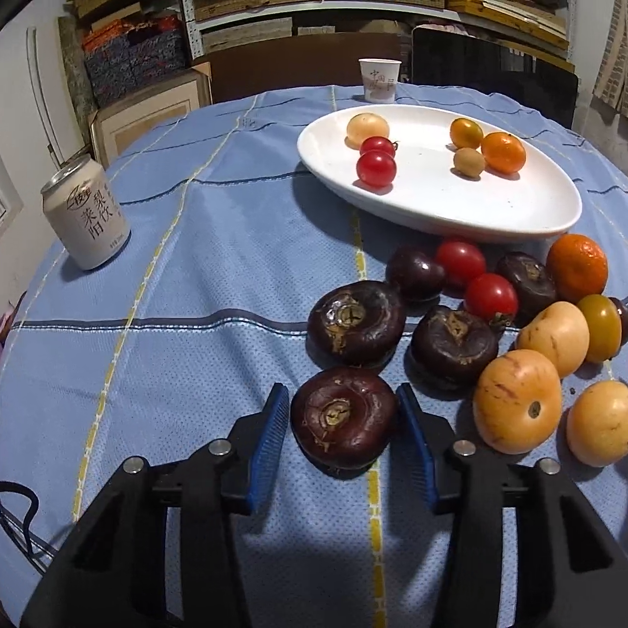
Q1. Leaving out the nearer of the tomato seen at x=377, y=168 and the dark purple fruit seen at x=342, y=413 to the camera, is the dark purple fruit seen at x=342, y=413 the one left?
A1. no

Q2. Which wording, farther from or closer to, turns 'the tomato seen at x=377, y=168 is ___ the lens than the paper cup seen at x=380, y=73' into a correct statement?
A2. closer to

